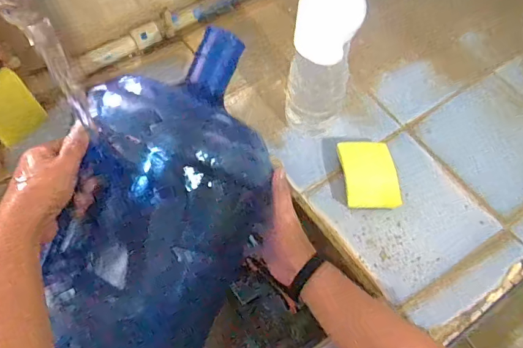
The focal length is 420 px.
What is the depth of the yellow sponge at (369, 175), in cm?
57.9
